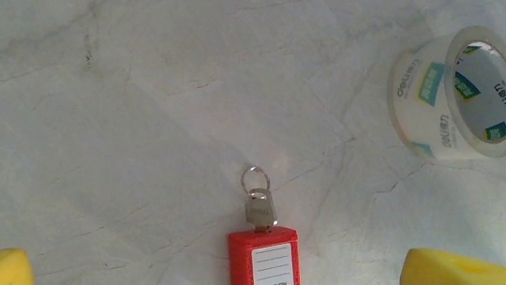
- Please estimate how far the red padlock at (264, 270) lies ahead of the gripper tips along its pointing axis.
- Approximately 9 cm.
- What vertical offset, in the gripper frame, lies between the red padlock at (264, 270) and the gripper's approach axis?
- 9 cm down.
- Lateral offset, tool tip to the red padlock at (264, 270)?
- 3 cm right.
